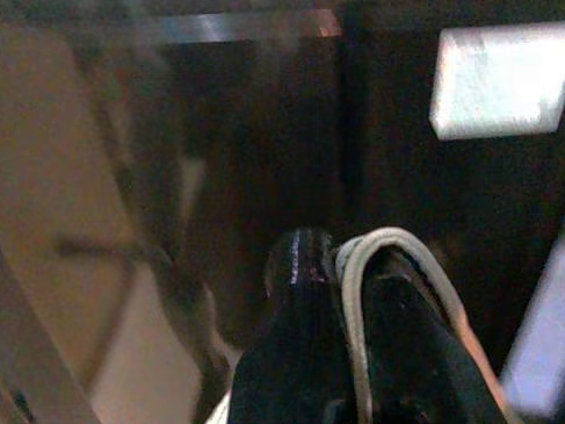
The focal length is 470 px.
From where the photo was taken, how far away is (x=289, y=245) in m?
0.082

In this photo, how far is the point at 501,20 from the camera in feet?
0.671

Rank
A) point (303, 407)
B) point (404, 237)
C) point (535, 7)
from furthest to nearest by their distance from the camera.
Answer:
point (535, 7) → point (404, 237) → point (303, 407)

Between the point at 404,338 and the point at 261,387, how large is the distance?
0.067 feet

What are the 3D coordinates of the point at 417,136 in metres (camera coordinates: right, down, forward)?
(0.070, -0.039, 0.243)

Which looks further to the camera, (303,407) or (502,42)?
(502,42)

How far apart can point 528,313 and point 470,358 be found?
1.019 ft

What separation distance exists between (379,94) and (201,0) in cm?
9.4

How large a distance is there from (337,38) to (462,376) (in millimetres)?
187

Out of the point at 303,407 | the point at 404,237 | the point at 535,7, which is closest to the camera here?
the point at 303,407

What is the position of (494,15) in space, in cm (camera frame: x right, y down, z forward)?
(9.3, -8.6, 20.4)

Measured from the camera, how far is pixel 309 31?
0.217 m

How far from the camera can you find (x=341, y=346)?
0.064 metres

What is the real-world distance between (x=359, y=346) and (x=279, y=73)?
187mm

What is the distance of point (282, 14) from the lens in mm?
213

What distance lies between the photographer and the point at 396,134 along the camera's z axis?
9.60 inches

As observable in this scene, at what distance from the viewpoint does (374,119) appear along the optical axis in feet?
0.788

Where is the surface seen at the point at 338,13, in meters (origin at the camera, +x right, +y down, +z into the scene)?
(0.025, -0.088, 0.210)

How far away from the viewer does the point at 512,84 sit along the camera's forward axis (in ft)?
0.720

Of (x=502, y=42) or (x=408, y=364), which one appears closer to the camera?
(x=408, y=364)

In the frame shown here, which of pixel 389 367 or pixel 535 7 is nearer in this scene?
pixel 389 367

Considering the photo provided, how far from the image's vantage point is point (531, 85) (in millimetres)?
220
